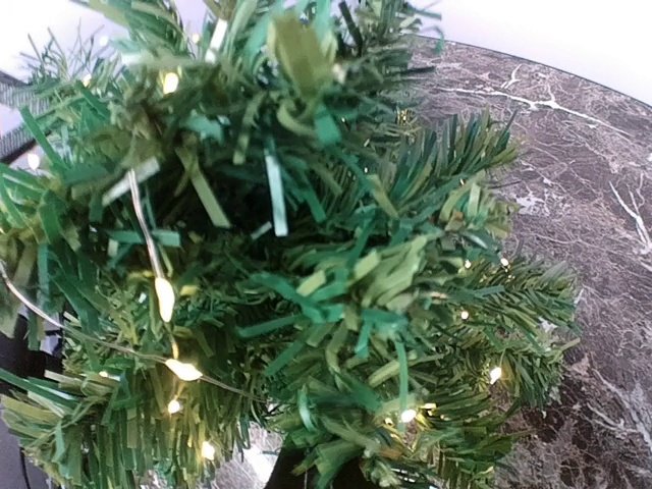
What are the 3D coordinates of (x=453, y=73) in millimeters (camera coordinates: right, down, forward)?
(189, -236, 417)

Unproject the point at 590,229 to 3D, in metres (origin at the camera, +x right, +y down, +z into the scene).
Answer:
(0.236, -0.013, 0.237)

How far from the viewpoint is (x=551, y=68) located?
36.0cm

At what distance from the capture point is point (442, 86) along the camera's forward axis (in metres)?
0.409

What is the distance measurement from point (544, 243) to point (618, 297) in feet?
0.261

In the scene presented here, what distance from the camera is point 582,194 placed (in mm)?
257

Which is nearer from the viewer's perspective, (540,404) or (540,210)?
(540,404)

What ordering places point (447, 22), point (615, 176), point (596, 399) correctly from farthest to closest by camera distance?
point (447, 22)
point (615, 176)
point (596, 399)

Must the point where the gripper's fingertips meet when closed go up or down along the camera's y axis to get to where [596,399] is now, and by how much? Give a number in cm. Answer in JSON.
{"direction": "down", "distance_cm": 5.5}

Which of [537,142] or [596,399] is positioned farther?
[537,142]

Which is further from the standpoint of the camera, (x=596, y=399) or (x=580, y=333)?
(x=580, y=333)

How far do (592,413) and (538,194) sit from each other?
0.195 m

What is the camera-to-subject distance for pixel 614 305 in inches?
7.79

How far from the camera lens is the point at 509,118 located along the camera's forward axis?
33.7 centimetres

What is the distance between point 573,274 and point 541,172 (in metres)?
0.112

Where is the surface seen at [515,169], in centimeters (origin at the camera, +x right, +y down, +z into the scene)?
(19.5, -7.4, 29.9)

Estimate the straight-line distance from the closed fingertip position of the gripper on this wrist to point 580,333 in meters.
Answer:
0.222

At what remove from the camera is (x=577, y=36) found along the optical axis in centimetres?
31.4

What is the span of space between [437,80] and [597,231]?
0.292 meters

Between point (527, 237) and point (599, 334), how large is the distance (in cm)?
10.2

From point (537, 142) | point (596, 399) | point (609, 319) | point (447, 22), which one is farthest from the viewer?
point (447, 22)

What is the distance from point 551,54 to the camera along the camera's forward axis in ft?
1.212

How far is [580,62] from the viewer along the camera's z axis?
0.340 m

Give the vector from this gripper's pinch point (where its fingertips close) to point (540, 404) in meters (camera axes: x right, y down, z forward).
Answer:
(0.151, 0.056, 0.093)

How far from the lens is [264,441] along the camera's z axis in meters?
0.245

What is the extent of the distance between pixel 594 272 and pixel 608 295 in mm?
23
